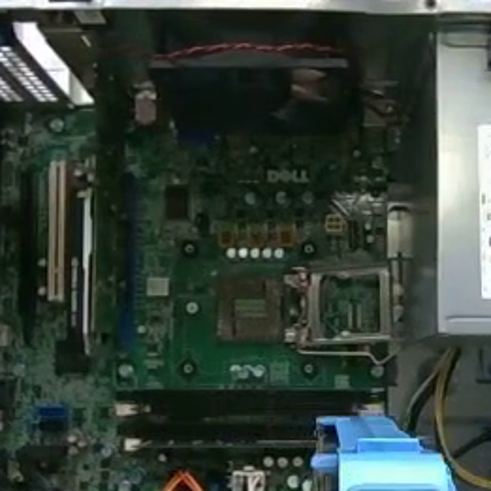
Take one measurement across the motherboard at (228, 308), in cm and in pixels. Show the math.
True size ≈ 24.4 cm
Edge pixels: (1, 299), (394, 315)
Apparent size = √((394 − 1)² + (315 − 299)²) = 393 px
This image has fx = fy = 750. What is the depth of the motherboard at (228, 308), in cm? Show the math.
Distance from the camera = focal length × true size / apparent size = 750 × 24.4 / 393 = 46.6 cm
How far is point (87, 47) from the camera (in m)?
0.368
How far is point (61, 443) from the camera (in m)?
0.459
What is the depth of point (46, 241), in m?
0.461
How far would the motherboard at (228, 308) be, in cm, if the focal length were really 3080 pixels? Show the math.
Distance from the camera = focal length × true size / apparent size = 3080 × 24.4 / 393 = 191.2 cm
